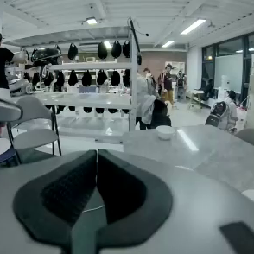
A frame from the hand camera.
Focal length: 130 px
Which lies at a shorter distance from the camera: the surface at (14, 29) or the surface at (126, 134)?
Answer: the surface at (126, 134)
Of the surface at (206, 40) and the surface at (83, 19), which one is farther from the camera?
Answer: the surface at (206, 40)
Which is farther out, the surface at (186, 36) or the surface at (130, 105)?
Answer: the surface at (186, 36)
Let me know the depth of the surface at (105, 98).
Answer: 5.3 feet
